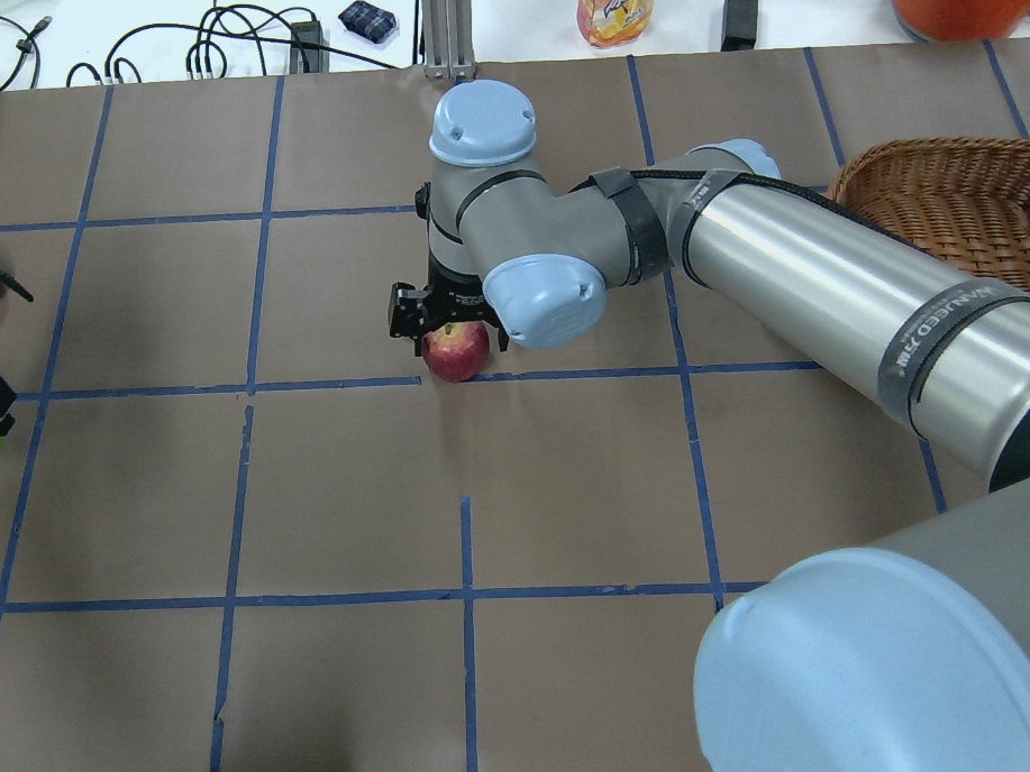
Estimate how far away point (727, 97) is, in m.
1.035
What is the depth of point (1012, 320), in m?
0.333
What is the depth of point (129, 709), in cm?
75.8
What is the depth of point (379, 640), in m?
0.772
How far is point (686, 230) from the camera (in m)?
0.521
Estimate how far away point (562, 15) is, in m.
1.215
